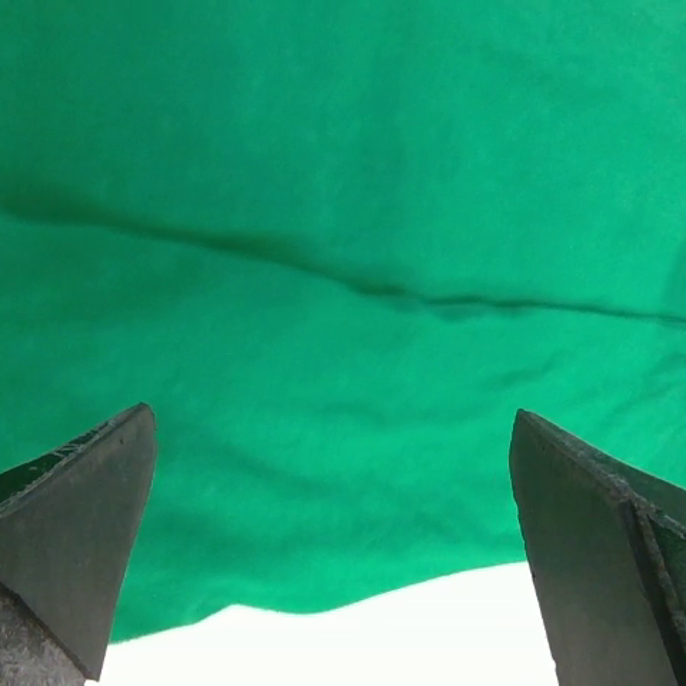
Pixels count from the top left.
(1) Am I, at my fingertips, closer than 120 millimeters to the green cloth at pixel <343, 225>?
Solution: yep
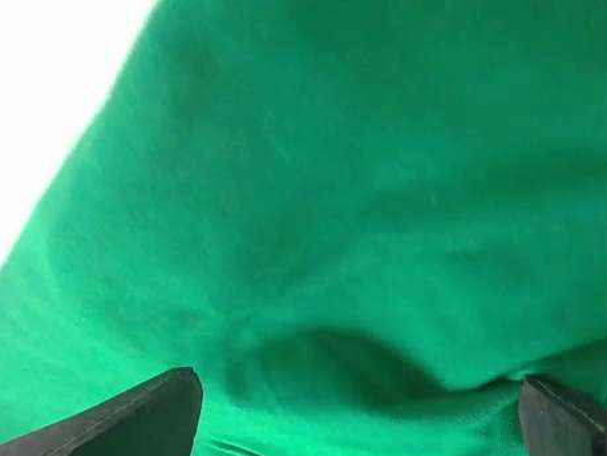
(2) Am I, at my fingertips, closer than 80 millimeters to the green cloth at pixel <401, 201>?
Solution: yep
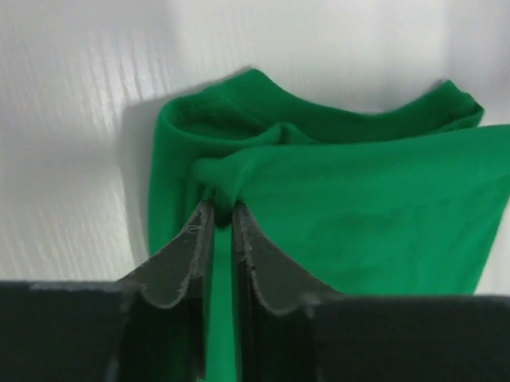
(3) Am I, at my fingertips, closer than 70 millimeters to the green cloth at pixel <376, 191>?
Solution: nope
